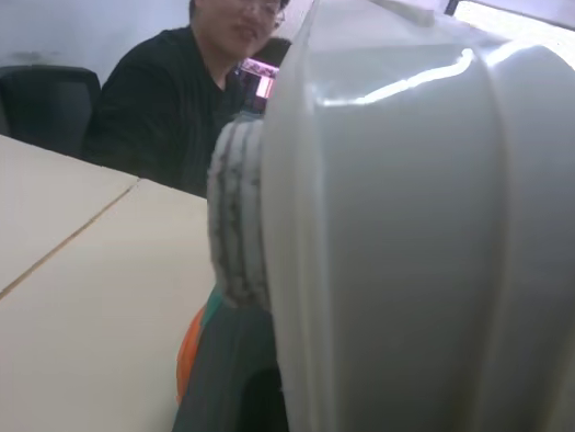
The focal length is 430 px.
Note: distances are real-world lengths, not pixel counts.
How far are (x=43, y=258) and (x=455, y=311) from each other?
437mm

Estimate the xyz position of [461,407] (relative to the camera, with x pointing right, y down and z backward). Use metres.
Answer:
(0.025, 0.027, -0.060)

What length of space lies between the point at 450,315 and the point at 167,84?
859 millimetres

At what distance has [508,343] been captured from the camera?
2.22 inches

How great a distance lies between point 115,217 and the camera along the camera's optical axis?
0.53 metres

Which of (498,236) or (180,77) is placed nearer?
(498,236)

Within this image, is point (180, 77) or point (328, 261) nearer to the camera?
point (328, 261)

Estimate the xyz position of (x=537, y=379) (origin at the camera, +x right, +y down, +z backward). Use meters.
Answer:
(0.034, 0.023, -0.058)

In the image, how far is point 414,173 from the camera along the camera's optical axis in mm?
55

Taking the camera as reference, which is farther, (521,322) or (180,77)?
(180,77)

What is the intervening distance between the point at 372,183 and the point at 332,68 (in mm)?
19

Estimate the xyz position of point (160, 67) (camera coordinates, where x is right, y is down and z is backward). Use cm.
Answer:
(-24.0, -28.3, -82.5)

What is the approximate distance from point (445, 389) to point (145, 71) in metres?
0.87

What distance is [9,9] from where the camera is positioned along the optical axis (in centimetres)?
85.9

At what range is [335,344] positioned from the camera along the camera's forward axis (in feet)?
0.18

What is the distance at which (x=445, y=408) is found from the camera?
0.196ft

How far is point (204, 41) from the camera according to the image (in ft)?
2.90

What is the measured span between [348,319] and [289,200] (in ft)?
0.06

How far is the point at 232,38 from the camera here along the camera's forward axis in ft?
2.85

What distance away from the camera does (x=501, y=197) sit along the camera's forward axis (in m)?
0.06
